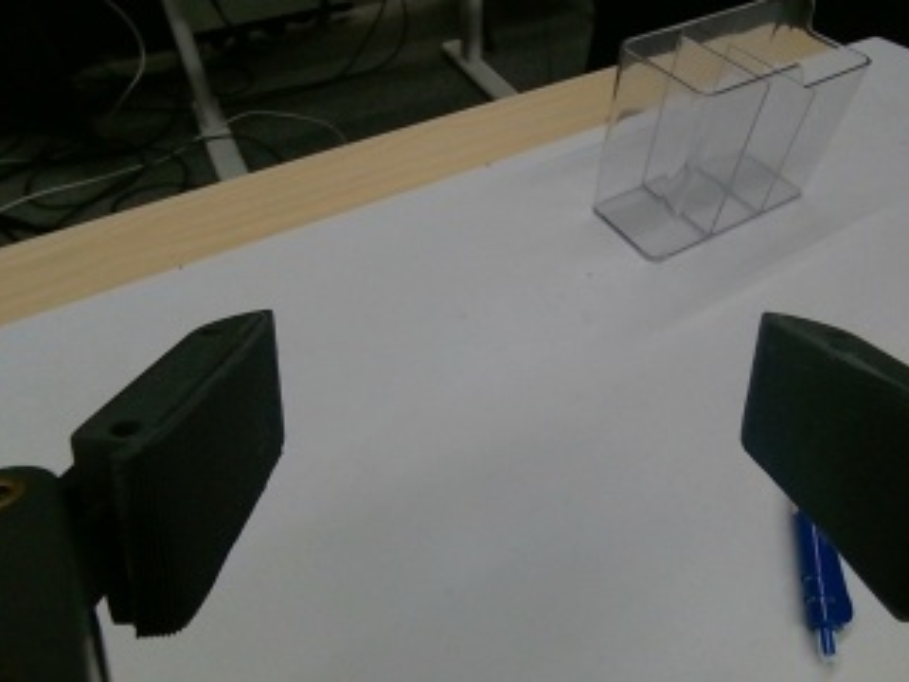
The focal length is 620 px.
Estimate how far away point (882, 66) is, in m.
0.50
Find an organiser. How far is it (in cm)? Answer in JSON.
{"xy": [739, 149], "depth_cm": 31.0}
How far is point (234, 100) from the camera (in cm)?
164.9
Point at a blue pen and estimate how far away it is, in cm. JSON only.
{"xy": [822, 586], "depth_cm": 22.6}
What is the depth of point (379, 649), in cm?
21.9
